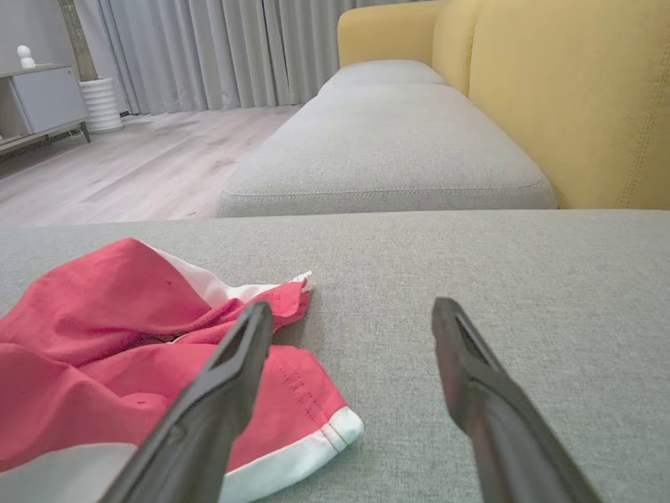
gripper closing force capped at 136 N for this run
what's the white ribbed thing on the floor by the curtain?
It looks like a planter pot.
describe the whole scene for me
A two-finger gripper is held open over a grey sofa seat, with a crumpled piece of fabric lying on the left. The sofa extends away with a yellow back along the right side. Behind it are a pale wood floor, grey curtains and a low cabinet next to a white ribbed pot.
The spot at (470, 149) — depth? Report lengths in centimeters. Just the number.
71.8
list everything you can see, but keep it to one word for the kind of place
Room
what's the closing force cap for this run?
136 N
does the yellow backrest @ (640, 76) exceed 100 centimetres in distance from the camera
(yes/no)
no
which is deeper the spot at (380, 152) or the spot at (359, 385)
spot at (380, 152)
